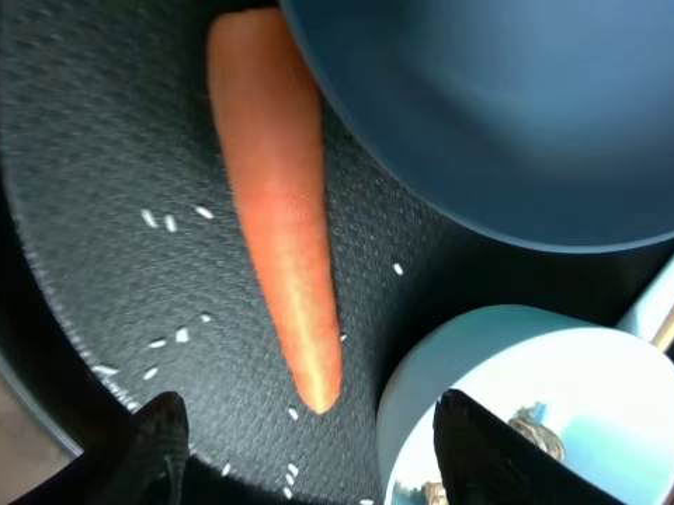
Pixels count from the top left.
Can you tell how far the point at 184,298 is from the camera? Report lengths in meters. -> Looks like 0.161 m.
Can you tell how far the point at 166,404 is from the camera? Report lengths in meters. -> Looks like 0.083 m.
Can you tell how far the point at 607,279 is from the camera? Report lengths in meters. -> Looks like 0.205 m.
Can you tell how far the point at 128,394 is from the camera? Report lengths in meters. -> Looks like 0.167 m.
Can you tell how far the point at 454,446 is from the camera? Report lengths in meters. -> Looks like 0.086 m.
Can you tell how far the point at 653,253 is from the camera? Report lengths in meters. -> Looks like 0.205 m.
